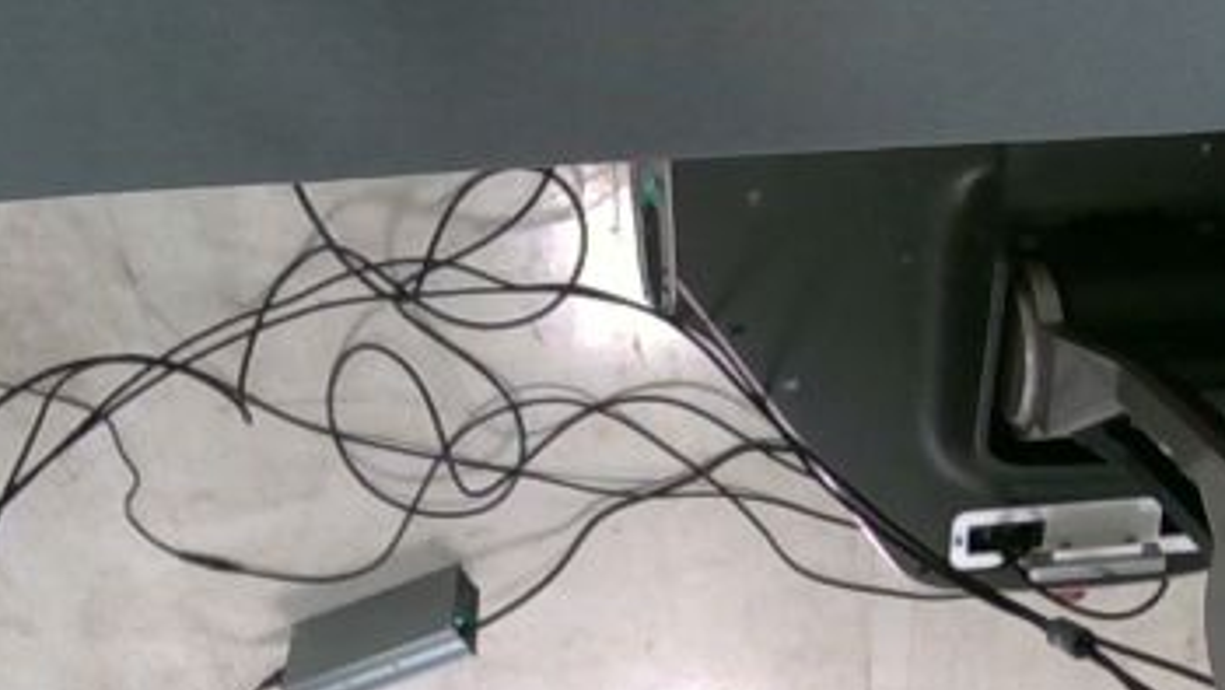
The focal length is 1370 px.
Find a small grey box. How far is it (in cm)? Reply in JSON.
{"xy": [362, 646], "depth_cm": 141.6}
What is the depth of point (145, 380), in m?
1.273
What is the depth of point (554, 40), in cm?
21.9
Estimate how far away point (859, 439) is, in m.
0.990
